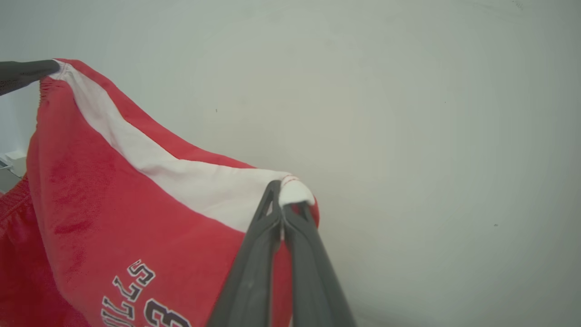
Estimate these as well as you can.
Find the difference in distance from the camera, the spot at (380, 313) versus the spot at (326, 49). I need it in centimetres. -> 11.8 centimetres
Find the difference in distance from the camera, the spot at (399, 223) versus the plain pale wall near (409, 113). I need it in centimetres. -> 6.1 centimetres
Find the difference in distance from the camera, the spot at (183, 106) versus the spot at (386, 205). I need it in centimetres. -> 9.8 centimetres
Find the difference in distance from the camera, the spot at (93, 22) versus the spot at (504, 98). I need it in centimetres. -> 22.9 centimetres
Find the distance between the spot at (326, 49) and the plain pale wall near (409, 113). I need it in centimetres. -> 17.4 centimetres
